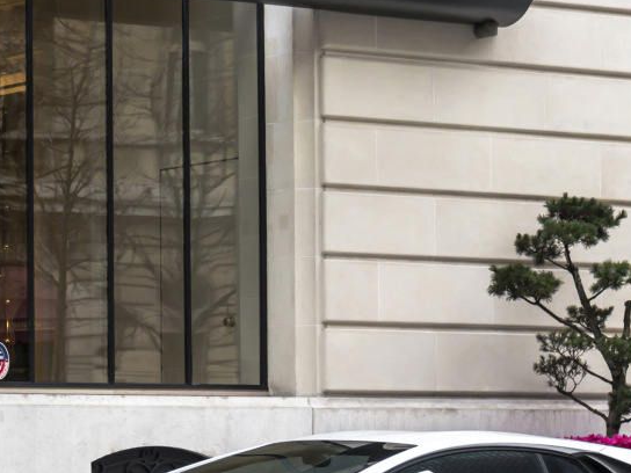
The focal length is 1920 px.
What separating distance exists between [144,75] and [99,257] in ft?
4.91

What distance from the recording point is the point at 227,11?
15.3 meters

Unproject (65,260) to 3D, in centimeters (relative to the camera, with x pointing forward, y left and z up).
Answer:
(1443, 188, -18)

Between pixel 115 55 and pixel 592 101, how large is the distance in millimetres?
3996

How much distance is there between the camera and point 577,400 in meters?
14.6

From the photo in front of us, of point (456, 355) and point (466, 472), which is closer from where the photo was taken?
point (466, 472)

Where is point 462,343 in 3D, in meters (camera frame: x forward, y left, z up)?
(15.22, -1.15, -0.84)

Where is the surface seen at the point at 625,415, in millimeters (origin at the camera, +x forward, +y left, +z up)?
(14651, -2333, -1353)

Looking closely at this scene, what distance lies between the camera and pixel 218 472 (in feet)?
32.2

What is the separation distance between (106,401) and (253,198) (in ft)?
7.14

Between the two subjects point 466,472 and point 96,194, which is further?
point 96,194

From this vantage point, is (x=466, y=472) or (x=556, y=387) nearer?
(x=466, y=472)

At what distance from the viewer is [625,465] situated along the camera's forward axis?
10.0 metres

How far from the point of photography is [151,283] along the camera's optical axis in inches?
582

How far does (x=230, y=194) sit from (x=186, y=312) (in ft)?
3.35

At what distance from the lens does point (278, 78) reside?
1500 cm

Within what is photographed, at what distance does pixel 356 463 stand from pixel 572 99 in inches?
280

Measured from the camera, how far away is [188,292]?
14939 mm

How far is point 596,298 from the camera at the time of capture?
50.8ft

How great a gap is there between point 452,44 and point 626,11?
5.79 feet

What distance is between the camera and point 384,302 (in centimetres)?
1493
